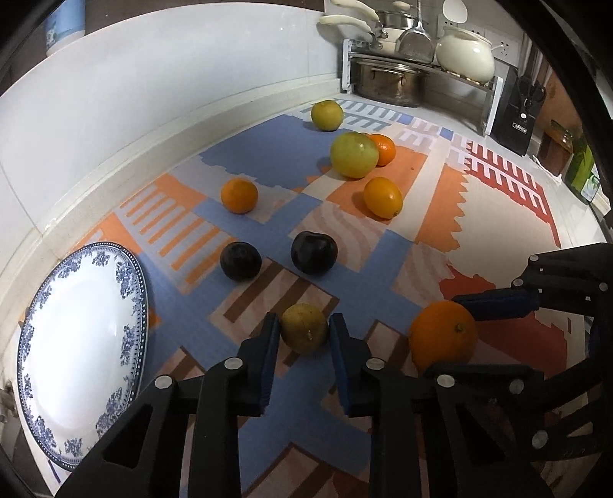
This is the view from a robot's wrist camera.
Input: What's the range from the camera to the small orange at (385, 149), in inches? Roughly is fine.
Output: 9 inches
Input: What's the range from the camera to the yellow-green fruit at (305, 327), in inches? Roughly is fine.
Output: 4 inches
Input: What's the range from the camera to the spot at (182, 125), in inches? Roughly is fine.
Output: 10 inches
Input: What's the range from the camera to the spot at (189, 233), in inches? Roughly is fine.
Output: 7 inches
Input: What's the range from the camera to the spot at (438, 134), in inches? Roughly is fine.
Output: 13 inches
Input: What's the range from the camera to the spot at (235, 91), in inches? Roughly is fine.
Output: 12 inches
